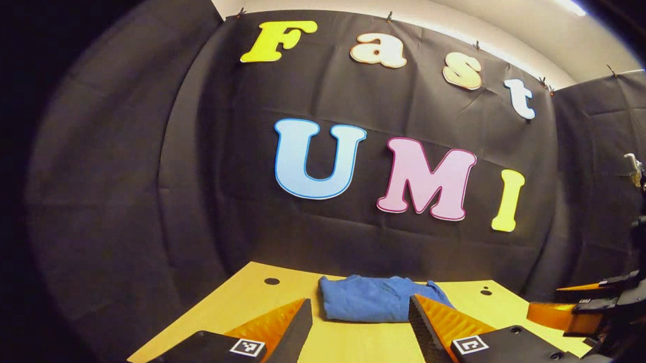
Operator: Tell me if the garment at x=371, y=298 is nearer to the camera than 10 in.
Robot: No.
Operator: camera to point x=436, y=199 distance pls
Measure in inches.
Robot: About 29.9 in.
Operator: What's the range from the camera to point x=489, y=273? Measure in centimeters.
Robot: About 72.6 cm.
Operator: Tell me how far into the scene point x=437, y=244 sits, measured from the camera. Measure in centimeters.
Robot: About 76.3 cm.
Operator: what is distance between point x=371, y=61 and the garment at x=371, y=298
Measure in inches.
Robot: About 39.2 in.
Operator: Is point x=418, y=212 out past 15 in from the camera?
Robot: Yes.
